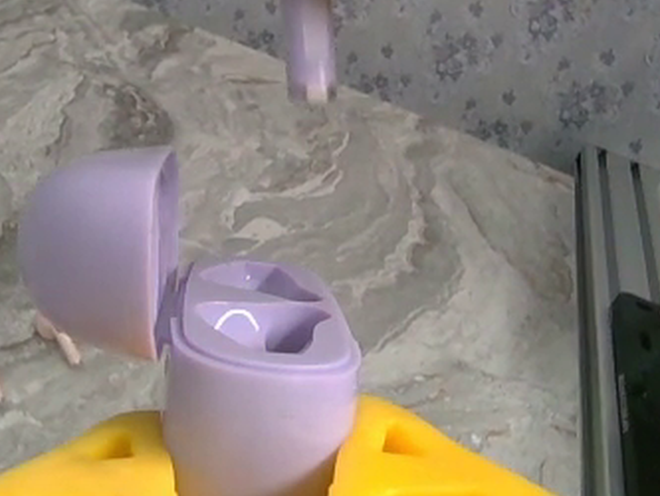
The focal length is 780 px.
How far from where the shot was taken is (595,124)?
70.6 cm

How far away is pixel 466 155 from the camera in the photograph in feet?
2.08

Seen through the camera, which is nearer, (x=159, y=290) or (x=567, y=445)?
(x=159, y=290)

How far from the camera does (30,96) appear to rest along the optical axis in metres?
0.51

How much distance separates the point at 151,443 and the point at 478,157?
58.3 cm

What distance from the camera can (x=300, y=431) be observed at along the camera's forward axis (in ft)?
0.25

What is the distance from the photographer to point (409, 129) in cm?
63.9

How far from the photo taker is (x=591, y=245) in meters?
0.59

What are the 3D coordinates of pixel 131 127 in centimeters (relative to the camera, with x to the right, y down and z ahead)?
(-13.7, -8.2, 52.1)

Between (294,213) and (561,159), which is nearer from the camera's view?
(294,213)

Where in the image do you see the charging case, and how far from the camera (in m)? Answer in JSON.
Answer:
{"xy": [256, 375], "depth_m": 0.075}

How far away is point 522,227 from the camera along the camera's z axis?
579 mm

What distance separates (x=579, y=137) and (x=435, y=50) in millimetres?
150

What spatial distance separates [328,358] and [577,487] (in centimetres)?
37.0

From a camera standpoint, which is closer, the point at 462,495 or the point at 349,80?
the point at 462,495

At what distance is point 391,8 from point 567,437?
16.00 inches

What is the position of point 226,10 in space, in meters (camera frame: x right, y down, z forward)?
(-0.098, -0.227, 0.724)

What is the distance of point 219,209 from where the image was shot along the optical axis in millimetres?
485
